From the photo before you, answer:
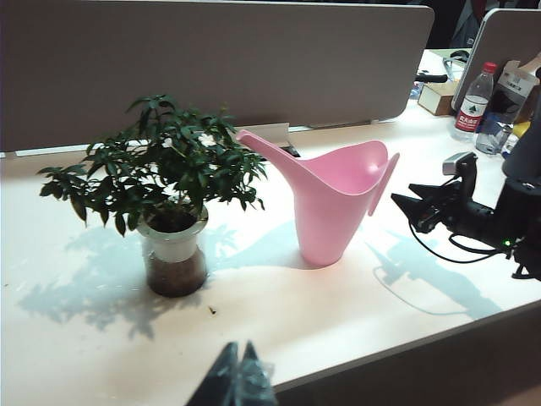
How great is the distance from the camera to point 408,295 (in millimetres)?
695

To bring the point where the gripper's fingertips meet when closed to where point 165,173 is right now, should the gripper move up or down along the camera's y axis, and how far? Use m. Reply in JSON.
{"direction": "up", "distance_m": 0.076}

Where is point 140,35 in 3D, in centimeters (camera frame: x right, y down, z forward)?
(-29.6, -36.3, 83.4)

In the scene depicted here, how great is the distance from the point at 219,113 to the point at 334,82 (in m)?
0.340

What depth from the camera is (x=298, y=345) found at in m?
0.593

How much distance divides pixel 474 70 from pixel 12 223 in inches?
50.51

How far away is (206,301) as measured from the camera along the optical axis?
25.29 inches

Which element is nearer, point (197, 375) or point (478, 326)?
point (197, 375)

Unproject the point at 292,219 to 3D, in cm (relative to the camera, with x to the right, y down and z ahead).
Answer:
(3.3, 3.4, 83.6)

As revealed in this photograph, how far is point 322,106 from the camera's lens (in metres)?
1.129

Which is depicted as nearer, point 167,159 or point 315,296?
point 167,159

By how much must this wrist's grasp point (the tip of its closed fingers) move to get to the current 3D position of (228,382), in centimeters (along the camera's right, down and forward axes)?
(-0.1, 0.0, -1.4)

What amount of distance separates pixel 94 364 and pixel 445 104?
129.7cm

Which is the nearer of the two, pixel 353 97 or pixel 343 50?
pixel 343 50

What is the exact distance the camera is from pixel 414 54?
1130 mm

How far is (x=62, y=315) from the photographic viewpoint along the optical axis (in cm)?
59.6

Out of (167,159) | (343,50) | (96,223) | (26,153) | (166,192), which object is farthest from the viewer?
(343,50)

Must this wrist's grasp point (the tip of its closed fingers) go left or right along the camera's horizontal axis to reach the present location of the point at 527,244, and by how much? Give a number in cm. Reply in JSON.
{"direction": "right", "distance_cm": 36.8}

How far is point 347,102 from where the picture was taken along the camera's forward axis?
1.157 meters

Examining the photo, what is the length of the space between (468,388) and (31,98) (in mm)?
1511

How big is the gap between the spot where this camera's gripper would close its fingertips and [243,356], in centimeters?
51.1

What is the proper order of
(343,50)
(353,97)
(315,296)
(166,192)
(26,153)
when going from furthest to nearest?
(353,97)
(343,50)
(26,153)
(315,296)
(166,192)

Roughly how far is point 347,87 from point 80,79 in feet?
2.274

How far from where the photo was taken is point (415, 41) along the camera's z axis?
1.099 m

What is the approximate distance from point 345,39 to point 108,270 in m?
0.800

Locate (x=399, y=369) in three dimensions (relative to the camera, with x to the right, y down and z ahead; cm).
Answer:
(41.3, 56.0, 130.8)

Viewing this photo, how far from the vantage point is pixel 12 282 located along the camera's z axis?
0.635 m
